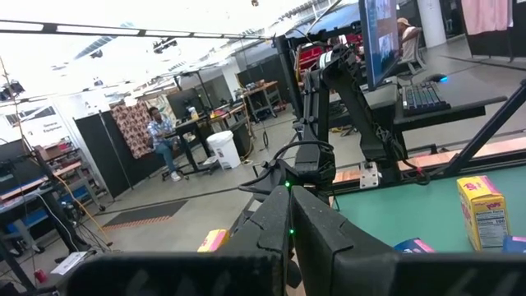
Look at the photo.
Query: How far apart are the jaw tips and the yellow box at (482, 201)?
A) 28.4 in B) 16.9 in C) 47.9 in
Result: B
